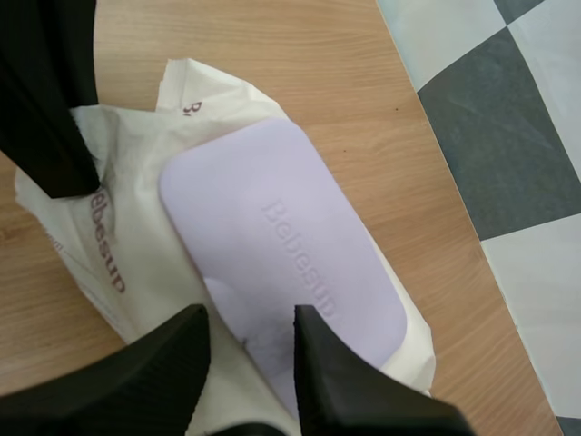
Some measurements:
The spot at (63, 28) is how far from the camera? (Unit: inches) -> about 4.3 in
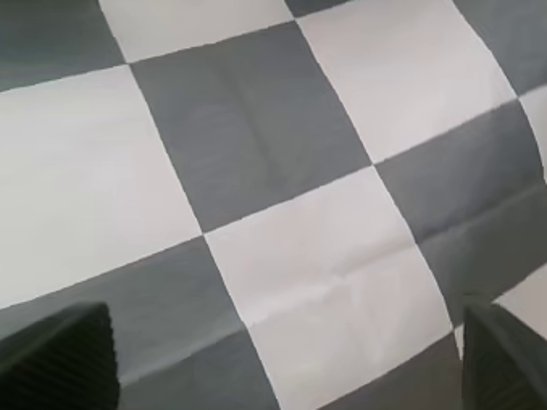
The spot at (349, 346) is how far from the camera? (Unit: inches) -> about 19.1 in
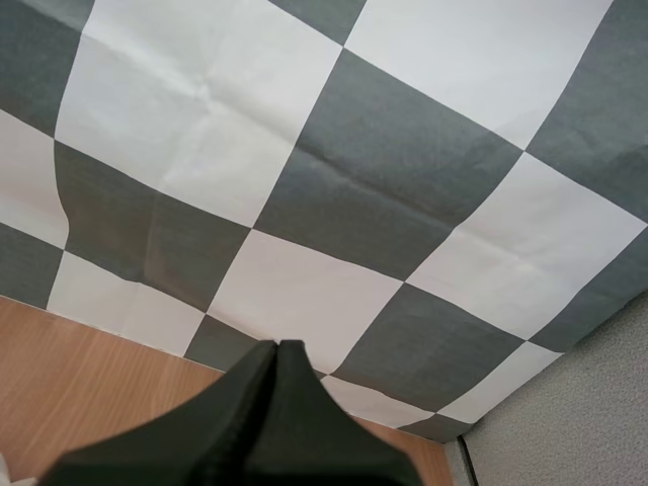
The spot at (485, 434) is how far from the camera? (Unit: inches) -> about 20.4 in
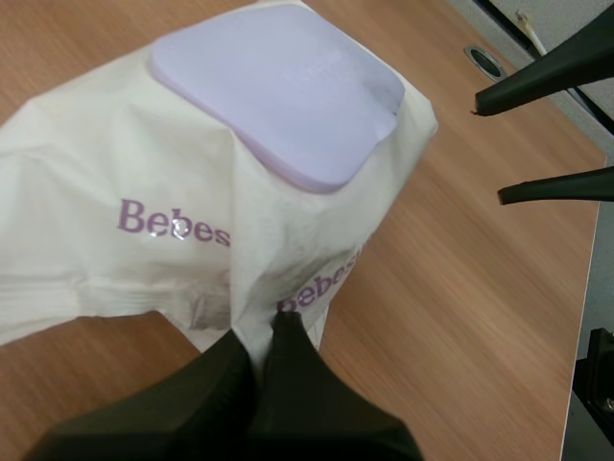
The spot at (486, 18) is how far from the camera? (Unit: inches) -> about 21.3 in
